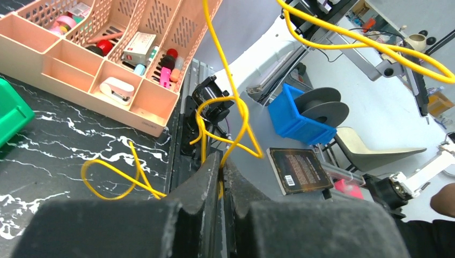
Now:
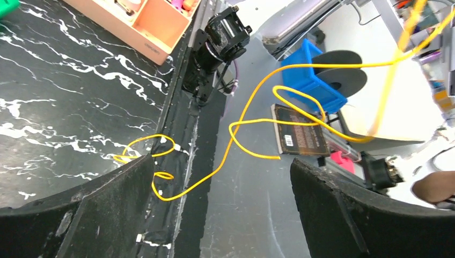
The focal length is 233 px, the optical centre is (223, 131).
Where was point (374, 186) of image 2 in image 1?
[388, 208]
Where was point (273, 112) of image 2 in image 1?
[270, 156]
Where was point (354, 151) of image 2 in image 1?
[356, 176]
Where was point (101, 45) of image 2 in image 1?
[104, 131]
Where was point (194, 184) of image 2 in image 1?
hidden
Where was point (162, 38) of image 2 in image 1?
[156, 113]
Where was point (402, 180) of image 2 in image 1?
[411, 196]
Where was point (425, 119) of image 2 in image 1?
[420, 126]
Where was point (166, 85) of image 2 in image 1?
[166, 154]
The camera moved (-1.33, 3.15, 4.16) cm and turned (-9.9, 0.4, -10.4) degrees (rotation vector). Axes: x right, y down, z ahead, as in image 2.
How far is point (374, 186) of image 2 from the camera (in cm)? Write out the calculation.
Same point in image 1: (388, 208)
Lens distortion: small
With the camera's turn undone = (388, 208) rotated by (9.9, -0.4, 10.4) degrees = (365, 192)
Disparity in x = 365 - 374 = -9 px, too small to triangulate
Depth ~ 85.2 cm
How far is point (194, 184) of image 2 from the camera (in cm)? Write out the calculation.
Same point in image 1: hidden, so can't triangulate
Depth ~ 43.2 cm
